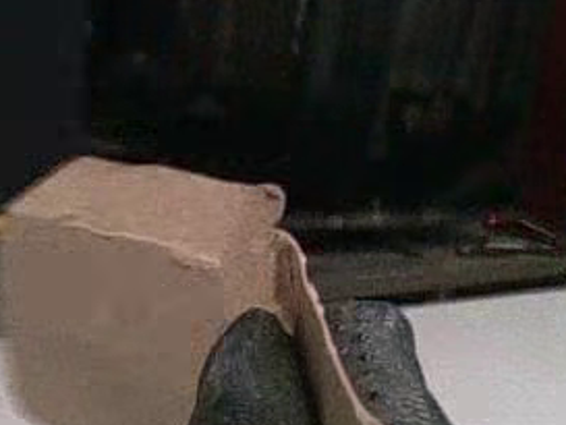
From the camera, the brown cardboard scrap @ column 117, row 301 is more distant than the spot at pixel column 247, row 363 by 1.9 in.
The estimated depth of the spot at pixel column 386, row 326 from the camera is 3.5 in.
From the viewpoint of this photo, the spot at pixel column 121, row 270 is 5.1 in away.
As for the spot at pixel column 307, row 403 and the spot at pixel column 88, row 274, the farther away is the spot at pixel column 88, row 274.
